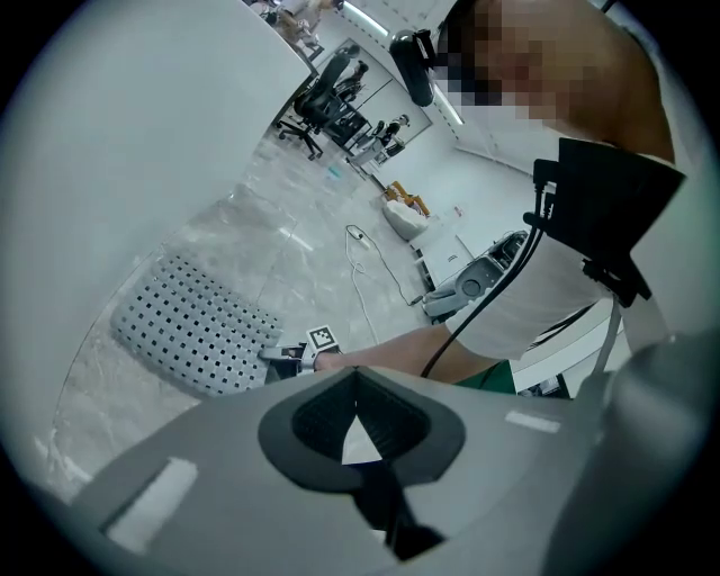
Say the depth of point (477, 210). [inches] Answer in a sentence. Along the camera's viewing axis, point (477, 210) is 104.5 in out.
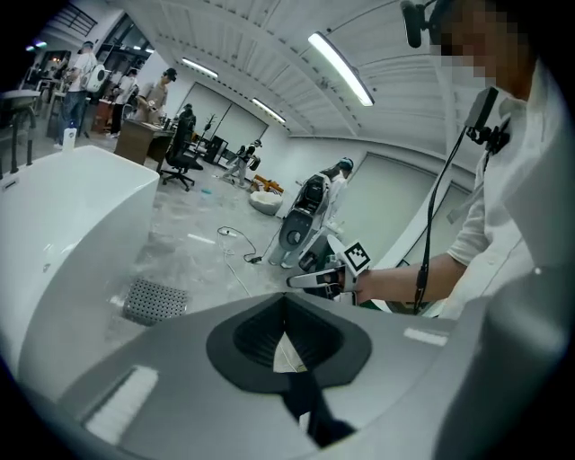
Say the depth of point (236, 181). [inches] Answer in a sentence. Along the camera's viewing axis, point (236, 181) is 184.3 in out.
